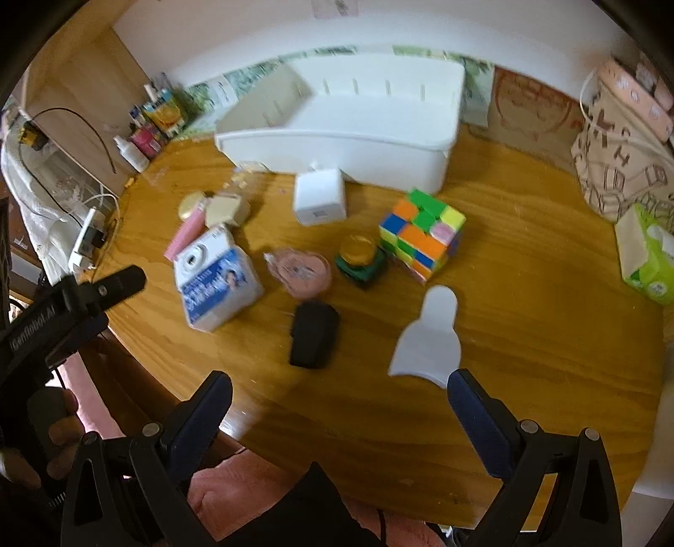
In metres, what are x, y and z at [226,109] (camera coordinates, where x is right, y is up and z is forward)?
(-0.275, 0.450, 0.457)

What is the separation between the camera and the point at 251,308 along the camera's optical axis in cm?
26.6

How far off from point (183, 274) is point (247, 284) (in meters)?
0.111

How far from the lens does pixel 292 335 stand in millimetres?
225

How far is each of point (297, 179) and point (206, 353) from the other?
0.224 meters

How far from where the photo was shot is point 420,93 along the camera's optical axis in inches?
12.36

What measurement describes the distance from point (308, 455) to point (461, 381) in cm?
17.7

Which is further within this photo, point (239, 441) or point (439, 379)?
point (239, 441)

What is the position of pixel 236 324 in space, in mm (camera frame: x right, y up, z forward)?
(-113, -30, 264)

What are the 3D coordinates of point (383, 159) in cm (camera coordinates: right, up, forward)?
(4.2, 13.5, 22.7)

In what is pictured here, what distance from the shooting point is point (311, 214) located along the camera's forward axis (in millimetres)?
266

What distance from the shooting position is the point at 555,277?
0.208 metres

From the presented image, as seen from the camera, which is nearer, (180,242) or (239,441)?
(239,441)

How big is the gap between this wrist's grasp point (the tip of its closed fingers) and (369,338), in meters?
0.105

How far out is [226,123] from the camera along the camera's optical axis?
288 mm

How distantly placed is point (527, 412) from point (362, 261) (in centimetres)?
20.9

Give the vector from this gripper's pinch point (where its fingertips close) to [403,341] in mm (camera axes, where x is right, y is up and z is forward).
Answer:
(50, 1, 76)

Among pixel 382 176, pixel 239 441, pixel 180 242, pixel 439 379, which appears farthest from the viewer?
pixel 180 242

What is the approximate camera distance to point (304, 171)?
297mm

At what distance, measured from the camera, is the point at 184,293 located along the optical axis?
25.3cm

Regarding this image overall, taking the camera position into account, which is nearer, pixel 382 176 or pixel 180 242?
pixel 382 176

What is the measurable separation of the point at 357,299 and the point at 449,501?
0.217m

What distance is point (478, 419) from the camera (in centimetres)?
7.8

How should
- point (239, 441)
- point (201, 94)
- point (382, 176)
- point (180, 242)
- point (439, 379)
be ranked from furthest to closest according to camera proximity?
point (201, 94), point (180, 242), point (382, 176), point (239, 441), point (439, 379)

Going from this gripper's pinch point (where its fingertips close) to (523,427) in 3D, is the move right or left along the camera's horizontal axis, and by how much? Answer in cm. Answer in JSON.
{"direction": "right", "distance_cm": 5.9}

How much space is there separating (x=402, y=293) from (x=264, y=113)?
0.373 meters

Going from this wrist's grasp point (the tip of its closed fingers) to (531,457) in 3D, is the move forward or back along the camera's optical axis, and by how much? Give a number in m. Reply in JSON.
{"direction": "back", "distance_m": 0.080}
